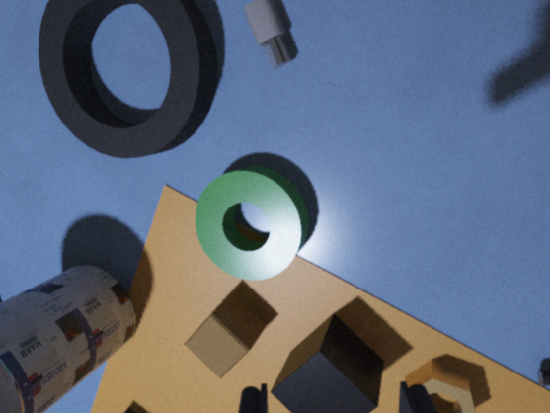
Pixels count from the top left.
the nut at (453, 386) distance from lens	24.5 centimeters
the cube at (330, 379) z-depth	24.1 centimeters
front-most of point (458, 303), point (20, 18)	Point (458, 303)
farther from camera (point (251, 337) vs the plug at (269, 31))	Point (251, 337)
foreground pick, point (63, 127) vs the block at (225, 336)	The block at (225, 336)
